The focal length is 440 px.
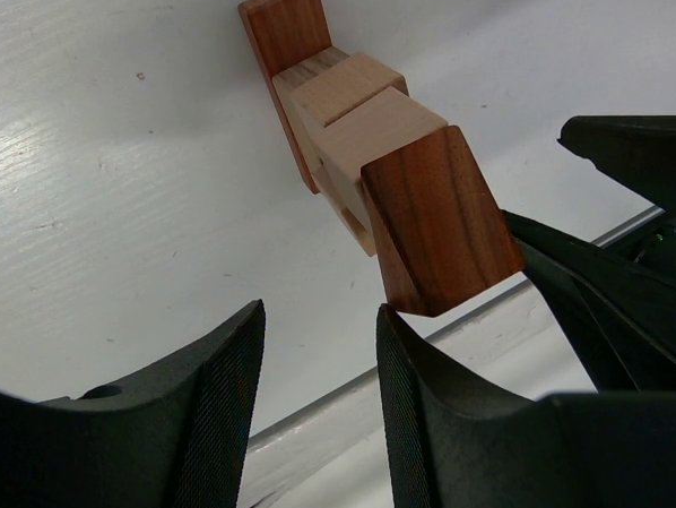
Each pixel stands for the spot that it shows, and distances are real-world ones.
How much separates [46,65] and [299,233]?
0.455ft

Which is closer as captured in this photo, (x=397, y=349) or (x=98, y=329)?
(x=397, y=349)

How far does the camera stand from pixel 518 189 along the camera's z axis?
1.043 ft

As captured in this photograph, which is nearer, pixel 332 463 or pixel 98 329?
pixel 98 329

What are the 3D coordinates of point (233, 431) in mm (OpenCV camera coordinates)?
(-26, 44, 108)

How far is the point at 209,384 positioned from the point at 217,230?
0.151m

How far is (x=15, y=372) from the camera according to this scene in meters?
0.224

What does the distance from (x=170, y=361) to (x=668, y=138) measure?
0.141 m

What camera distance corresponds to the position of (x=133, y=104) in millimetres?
175

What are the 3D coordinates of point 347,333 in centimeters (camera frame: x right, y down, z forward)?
(0.7, 5.9, 33.0)

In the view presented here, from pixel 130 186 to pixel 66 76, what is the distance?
0.050 meters

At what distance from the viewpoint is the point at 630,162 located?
0.139 metres

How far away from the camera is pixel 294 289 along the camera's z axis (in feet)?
0.912

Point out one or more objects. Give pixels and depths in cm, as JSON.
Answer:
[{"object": "reddish-brown wedge", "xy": [438, 220], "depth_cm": 11.2}, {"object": "reddish-brown bar", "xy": [287, 27], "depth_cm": 17.0}]

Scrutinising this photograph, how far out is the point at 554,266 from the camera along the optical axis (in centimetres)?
12.3

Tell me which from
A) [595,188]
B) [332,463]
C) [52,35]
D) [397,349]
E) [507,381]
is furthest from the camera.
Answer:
[507,381]

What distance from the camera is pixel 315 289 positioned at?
28.6 cm

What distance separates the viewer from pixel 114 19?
0.513 ft
